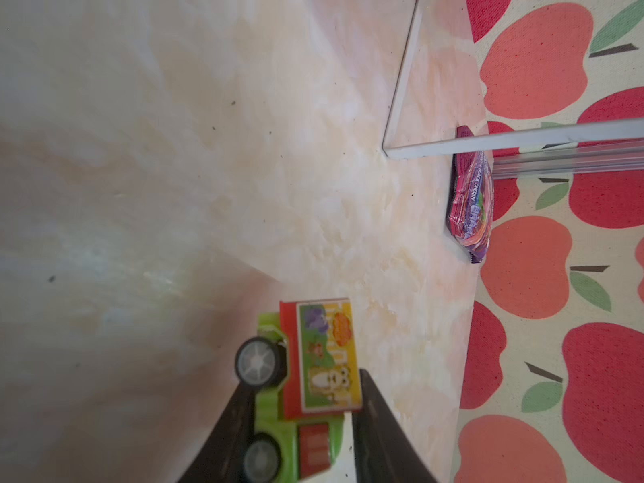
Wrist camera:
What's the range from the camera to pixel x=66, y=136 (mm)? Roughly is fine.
Around 63 mm.
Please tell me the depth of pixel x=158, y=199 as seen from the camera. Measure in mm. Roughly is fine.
Around 81 mm.
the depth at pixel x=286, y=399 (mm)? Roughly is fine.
Around 77 mm.
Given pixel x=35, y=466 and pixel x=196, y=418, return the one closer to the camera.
Pixel x=35, y=466.
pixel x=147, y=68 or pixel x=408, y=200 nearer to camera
Pixel x=147, y=68.
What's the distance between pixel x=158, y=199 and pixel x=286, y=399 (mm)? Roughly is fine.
Around 68 mm.
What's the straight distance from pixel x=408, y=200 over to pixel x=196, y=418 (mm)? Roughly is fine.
Around 210 mm.
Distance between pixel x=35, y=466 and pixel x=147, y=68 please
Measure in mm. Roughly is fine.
Around 103 mm.
